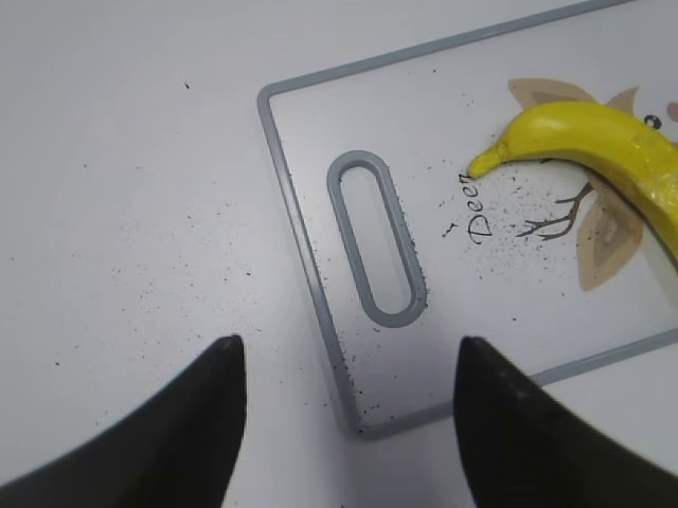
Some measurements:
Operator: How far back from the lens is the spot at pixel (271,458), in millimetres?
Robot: 302 mm
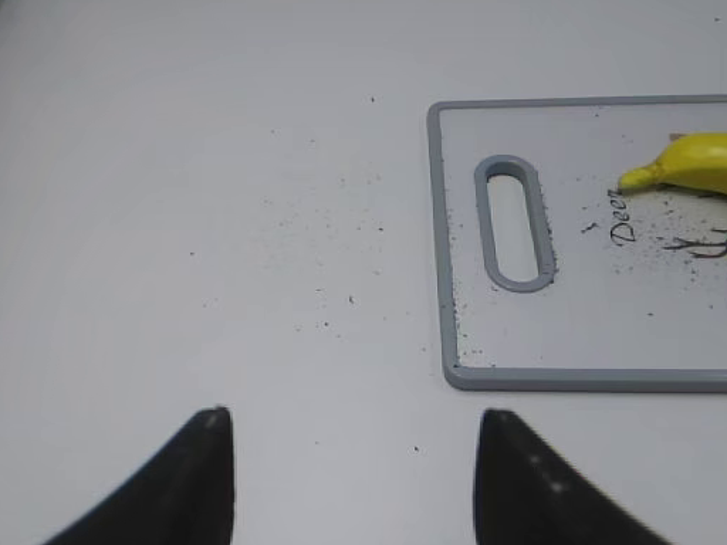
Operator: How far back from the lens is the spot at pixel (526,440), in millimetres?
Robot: 105 mm
